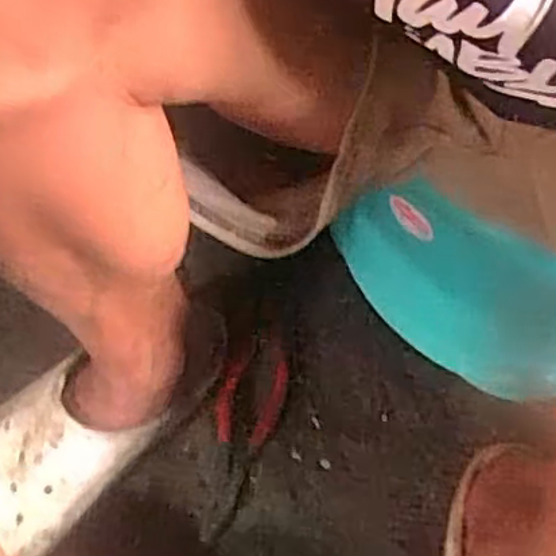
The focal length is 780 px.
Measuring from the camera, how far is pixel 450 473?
615 millimetres

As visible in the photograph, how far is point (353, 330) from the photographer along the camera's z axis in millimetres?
684

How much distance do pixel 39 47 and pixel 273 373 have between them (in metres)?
0.47

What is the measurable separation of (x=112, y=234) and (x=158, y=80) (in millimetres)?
81

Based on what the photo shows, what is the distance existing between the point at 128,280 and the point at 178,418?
0.26 m

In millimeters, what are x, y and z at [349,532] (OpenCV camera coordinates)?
(54, 190, 600)

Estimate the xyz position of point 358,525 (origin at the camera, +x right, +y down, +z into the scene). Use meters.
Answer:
(0.062, 0.186, 0.602)

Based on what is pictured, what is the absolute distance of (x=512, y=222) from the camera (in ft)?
1.59

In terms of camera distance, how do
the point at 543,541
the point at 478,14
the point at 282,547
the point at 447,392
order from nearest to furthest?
the point at 478,14, the point at 543,541, the point at 282,547, the point at 447,392

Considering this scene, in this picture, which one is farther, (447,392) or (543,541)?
(447,392)

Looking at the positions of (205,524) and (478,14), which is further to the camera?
(205,524)

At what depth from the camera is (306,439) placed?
0.64m

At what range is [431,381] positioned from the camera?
0.66 m

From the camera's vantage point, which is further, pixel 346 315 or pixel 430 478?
pixel 346 315

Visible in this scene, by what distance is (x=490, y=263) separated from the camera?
62.8cm

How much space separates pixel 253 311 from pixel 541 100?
41.7cm

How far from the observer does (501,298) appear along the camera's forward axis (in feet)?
2.07

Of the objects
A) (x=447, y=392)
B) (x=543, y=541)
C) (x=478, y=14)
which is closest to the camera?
(x=478, y=14)

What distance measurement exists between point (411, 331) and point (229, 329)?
15.6 cm

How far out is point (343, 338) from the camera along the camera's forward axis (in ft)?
2.23

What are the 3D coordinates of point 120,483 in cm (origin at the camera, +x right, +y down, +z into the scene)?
(-11.5, 15.0, 59.6)

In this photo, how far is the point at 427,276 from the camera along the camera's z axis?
25.80 inches

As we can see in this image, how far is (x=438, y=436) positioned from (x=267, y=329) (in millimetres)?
169
